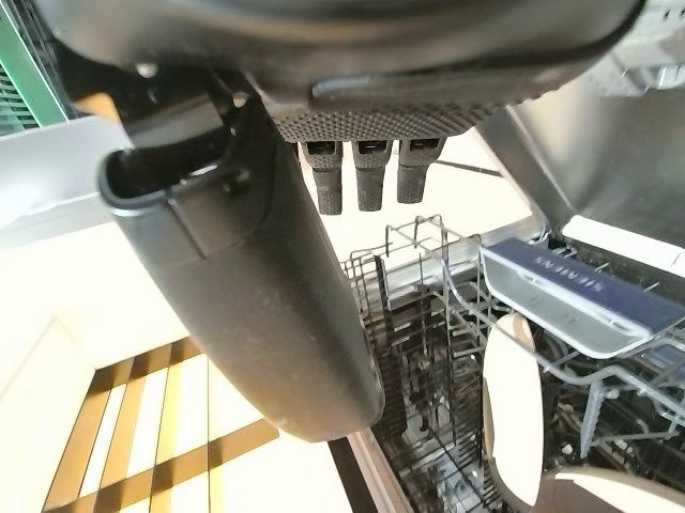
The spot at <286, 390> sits 2.9 in from the camera.
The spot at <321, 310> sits 2.6 in from the camera.
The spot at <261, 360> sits 2.6 in from the camera.
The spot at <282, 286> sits 2.3 in from the camera.
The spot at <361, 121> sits 3.2 in from the camera.
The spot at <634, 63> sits 9.0 in from the camera.
